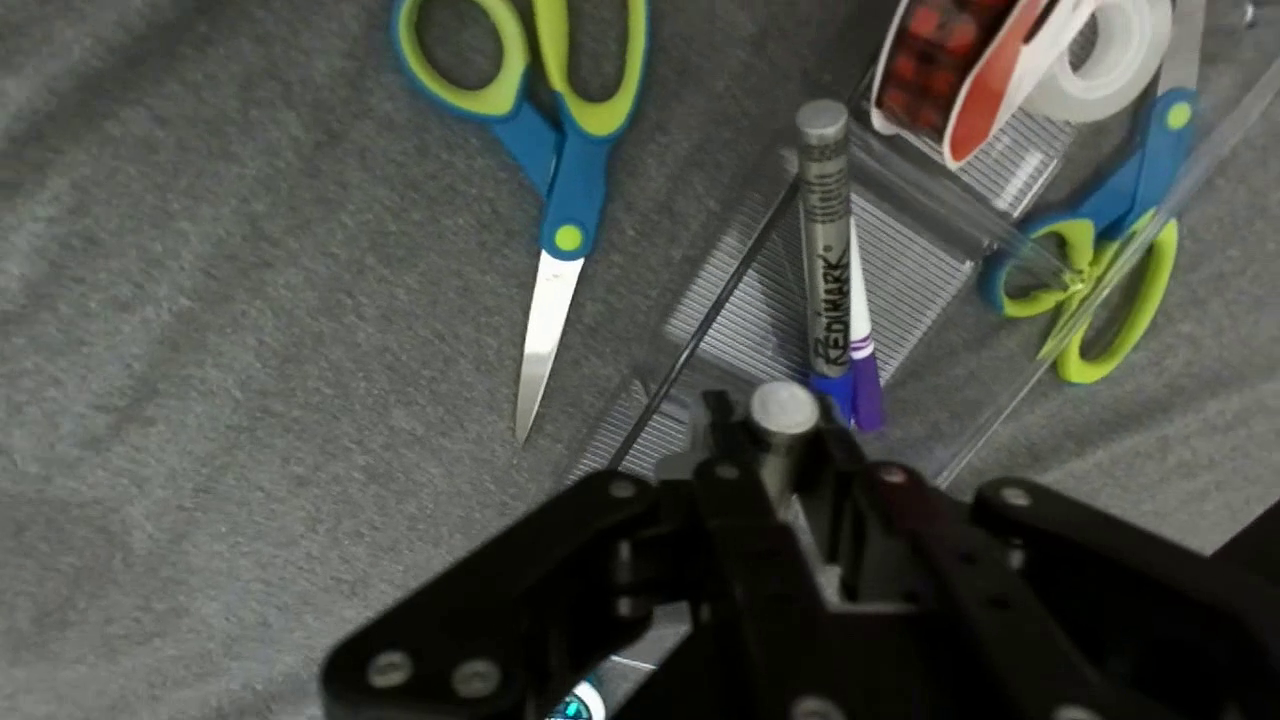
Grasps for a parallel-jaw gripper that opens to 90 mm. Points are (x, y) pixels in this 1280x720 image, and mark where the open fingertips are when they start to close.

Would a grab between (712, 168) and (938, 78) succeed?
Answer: No

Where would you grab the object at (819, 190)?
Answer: [[770, 320], [885, 269]]

